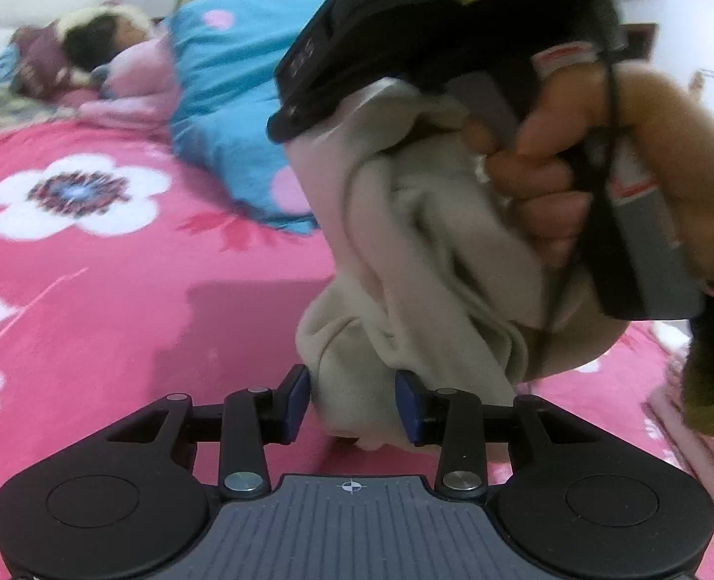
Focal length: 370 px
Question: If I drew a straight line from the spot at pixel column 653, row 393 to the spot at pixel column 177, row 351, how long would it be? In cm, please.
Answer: I get 51.5 cm.

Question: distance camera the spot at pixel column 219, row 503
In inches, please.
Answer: Roughly 2.4 in from the viewpoint.

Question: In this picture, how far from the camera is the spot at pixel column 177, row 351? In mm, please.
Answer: Its depth is about 210 mm.

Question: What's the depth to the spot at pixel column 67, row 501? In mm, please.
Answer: The camera is 46 mm from the spot at pixel column 67, row 501.

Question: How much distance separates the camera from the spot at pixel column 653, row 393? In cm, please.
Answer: 34.5 cm or so.

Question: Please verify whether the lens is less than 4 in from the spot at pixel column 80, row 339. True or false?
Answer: false

